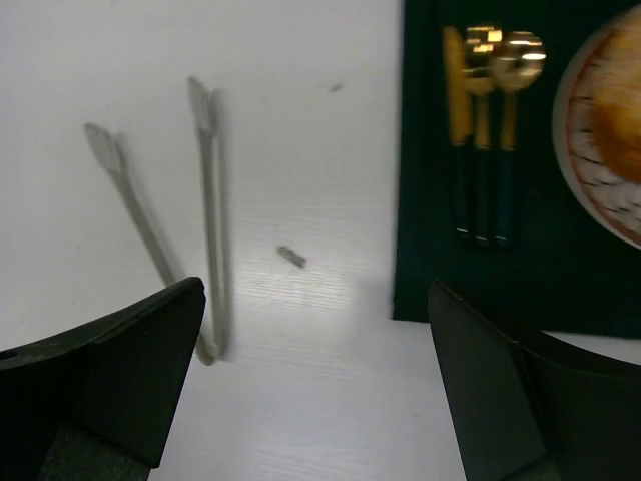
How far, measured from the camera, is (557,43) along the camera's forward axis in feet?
1.044

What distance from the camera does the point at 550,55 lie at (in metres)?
0.319

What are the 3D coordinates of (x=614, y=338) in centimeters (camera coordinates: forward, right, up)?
(29.6, 21.7, -7.7)

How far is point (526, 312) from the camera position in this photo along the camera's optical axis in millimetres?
306

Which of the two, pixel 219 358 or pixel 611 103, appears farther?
pixel 219 358

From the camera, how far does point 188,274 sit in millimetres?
379

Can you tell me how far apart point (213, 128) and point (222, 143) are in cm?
1.9

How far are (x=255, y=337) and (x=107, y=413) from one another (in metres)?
0.277

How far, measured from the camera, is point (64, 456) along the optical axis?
0.245ft

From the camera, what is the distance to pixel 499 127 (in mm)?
323

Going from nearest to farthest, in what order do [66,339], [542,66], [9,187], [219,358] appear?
[66,339] → [542,66] → [219,358] → [9,187]

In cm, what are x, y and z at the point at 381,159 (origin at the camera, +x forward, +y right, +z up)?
(35.1, 4.6, 6.9)

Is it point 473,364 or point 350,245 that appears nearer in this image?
point 473,364

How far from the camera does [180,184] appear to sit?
1.281 ft

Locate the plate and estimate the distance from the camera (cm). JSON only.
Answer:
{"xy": [605, 130], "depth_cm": 29.7}

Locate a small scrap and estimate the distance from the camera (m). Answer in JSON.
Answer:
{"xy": [291, 258], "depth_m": 0.359}

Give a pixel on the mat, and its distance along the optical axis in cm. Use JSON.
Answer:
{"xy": [521, 272], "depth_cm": 31.0}

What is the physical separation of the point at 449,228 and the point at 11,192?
0.468m

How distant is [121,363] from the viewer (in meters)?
0.093

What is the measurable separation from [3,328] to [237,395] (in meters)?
0.278
